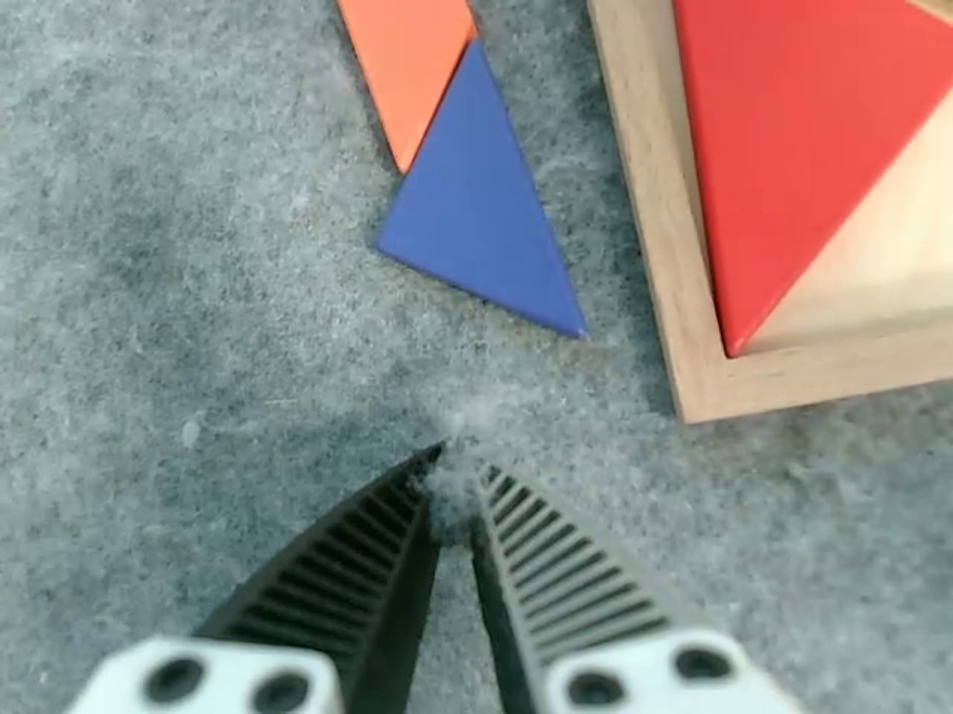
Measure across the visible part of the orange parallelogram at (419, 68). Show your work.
True size ≈ 2.1 cm
Edge pixels: (368, 87), (462, 54)
Size in pixels = √((462 - 368)² + (87 - 54)²) = 100 px
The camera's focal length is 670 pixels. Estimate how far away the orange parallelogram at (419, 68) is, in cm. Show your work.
Distance from the camera = focal length × true size / size in pixels = 670 × 2.1 / 100 = 14.1 cm
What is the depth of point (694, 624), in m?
0.081
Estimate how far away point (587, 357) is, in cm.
13.8
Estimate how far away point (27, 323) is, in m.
0.168
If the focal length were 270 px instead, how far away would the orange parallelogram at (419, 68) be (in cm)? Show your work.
Distance from the camera = focal length × true size / size in pixels = 270 × 2.1 / 100 = 5.7 cm
